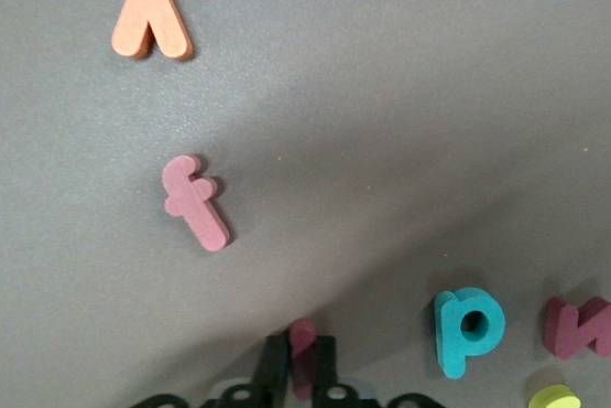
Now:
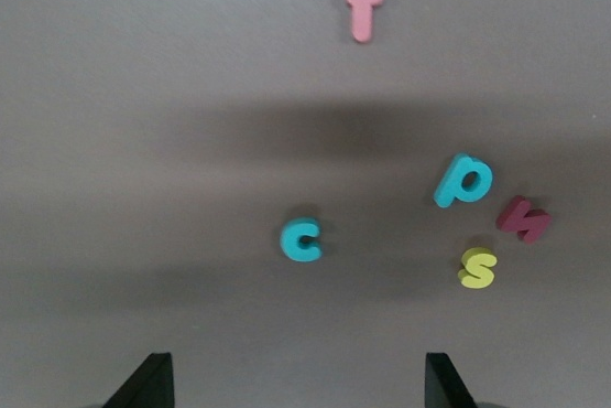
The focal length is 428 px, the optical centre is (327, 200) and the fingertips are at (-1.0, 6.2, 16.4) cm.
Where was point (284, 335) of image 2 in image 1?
out of view
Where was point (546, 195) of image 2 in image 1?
[589, 278]
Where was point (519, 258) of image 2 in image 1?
[609, 375]
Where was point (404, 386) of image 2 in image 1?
out of view
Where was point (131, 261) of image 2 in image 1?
out of view
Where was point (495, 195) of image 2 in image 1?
[520, 317]
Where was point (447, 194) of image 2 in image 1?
[453, 358]
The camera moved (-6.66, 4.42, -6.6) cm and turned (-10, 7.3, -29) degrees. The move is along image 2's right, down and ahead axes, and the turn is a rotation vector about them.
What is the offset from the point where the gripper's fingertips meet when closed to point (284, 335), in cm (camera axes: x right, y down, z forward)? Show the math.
Same point in image 1: out of view, so can't triangulate
Estimated depth: about 27.1 cm
Right of the camera = (x - centre x) * depth / focal length = (284 - 327) * 27.1 / 428 = -2.7 cm
Down from the camera = (y - centre y) * depth / focal length = (335 - 200) * 27.1 / 428 = 8.5 cm
From the fingertips = (right, down, depth) - fingertips = (-2.7, 8.5, 27.1) - (-1.0, 6.2, 16.4) = (-1.7, 2.3, 10.7) cm
If I closed now, would that point be between the fingertips? no
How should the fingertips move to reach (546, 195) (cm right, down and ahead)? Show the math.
Same point in image 1: (589, 278)
Lens distortion: small
Corrected for the turn = (589, 278) rotated by (10, -7.3, 29) degrees = (468, 296)
Disparity in y = 296 - 195 = 101 px
Pixels from centre = 296 - 200 = 96 px
Depth = (focal length * move down - pixels from centre * move ahead) / disparity = (428 * 4.42 - 96 * (-6.6)) / 101 = (1891.76 - (-633.6)) / 101 = 2525.36 / 101 = 25.0 cm
Right of the camera = (x - centre x) * depth / focal length = (546 - 327) * 25.0 / 428 = 12.8 cm
Down from the camera = (y - centre y) * depth / focal length = (195 - 200) * 25.0 / 428 = -0.3 cm
From the fingertips = (right, down, depth) - fingertips = (12.8, -0.3, 25.0) - (-1.0, 6.2, 16.4) = (13.8, -6.5, 8.6) cm
If I closed now, would that point be between the fingertips? no
